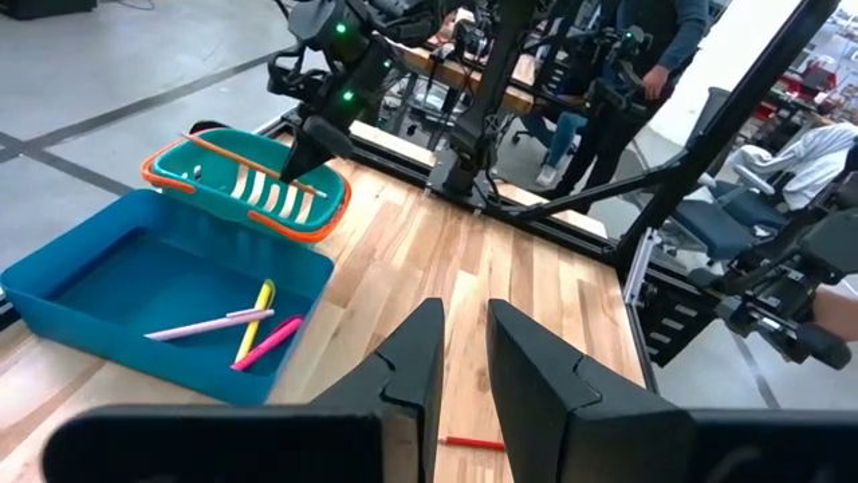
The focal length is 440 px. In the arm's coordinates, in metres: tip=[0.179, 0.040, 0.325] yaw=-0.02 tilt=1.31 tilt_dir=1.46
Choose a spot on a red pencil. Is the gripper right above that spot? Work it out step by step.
Red pencil: pixel (457, 442)
Spot straight below the gripper: below the image
Offset right in the image ≈ 0.133 m
Offset up in the image ≈ 0.179 m
Image right, in the arm's axes = (cos(yaw), sin(yaw)) = (cos(-0.02), sin(-0.02)) = (1.000, -0.020)
Image up, in the arm's axes = (-sin(yaw), cos(yaw)) = (0.020, 1.000)
Move = offset right × image right + offset up × image up = 0.133 × (1.000, -0.020) + 0.179 × (0.020, 1.000) = (0.137, 0.176) m
Target = tip + move = (0.179, 0.040) + (0.137, 0.176) = (0.316, 0.216) m
Length of the move = √(0.137² + 0.176²) = 0.223 m
Lined up (within 0.02 m)? 0.223 ≥ 0.02, so no
